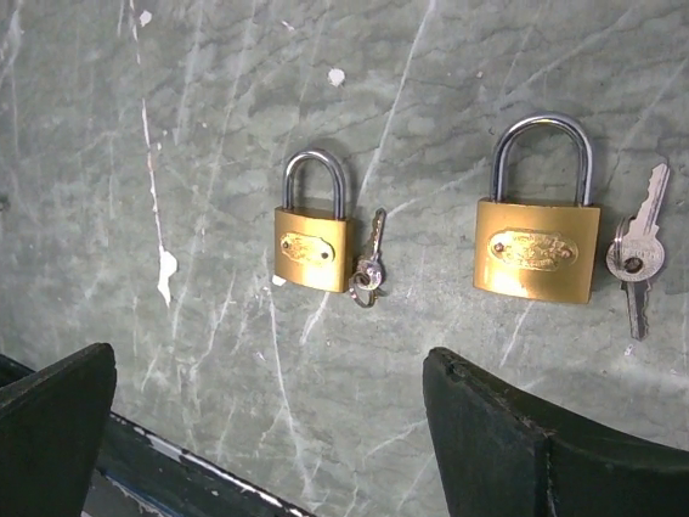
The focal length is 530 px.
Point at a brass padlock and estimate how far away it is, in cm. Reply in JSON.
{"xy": [536, 237], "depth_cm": 16.6}
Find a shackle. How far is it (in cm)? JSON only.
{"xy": [543, 121], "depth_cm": 16.0}
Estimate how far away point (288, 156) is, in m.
0.228
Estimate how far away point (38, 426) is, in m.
0.104
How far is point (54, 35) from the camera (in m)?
0.300
